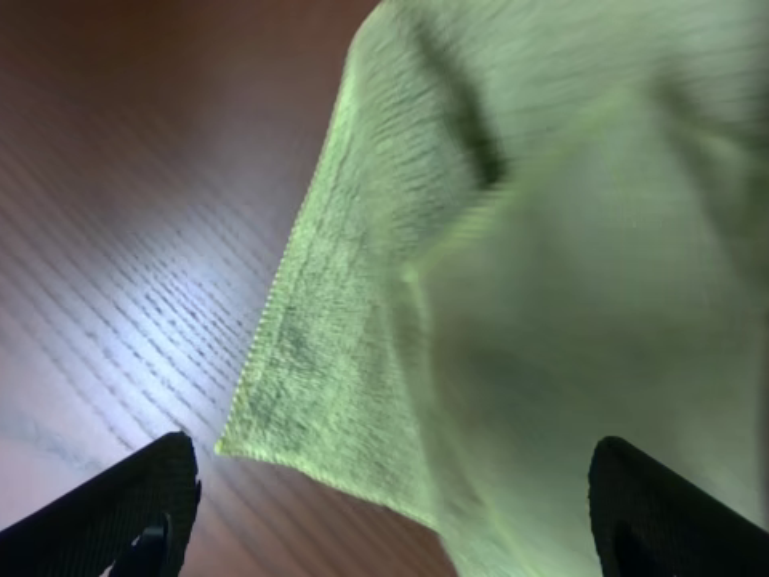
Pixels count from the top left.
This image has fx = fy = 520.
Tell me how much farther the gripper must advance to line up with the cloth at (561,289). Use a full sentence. In the gripper's forward direction, the gap from the tips to the cloth at (561,289) measures 7.0 cm.
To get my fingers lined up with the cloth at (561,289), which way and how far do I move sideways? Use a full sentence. Centering the tool tip on the cloth at (561,289) calls for a sideways translation of 5.2 cm right.
